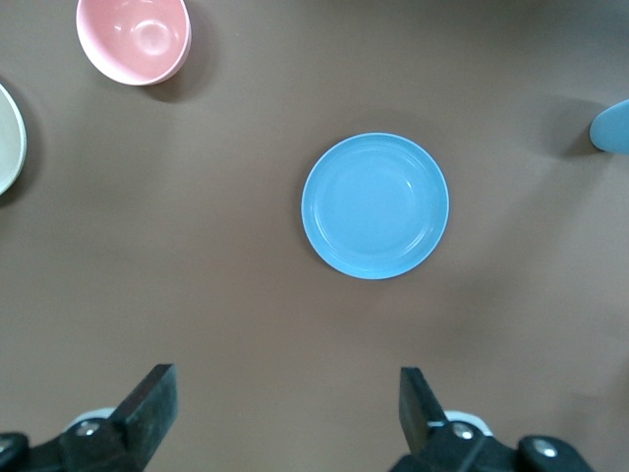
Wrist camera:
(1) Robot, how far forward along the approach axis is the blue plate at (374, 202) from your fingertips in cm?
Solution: Measured along the approach axis, the fingertips are short of the blue plate by 37.7cm.
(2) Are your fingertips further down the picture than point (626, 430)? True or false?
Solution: False.
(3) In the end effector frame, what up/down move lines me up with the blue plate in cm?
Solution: The gripper's vertical error to the blue plate, expressed in its own frame, is 6.6cm up.
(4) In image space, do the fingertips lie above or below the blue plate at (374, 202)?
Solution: In the camera image, the fingertips are below the blue plate at (374, 202).
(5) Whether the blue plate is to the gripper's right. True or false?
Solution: true
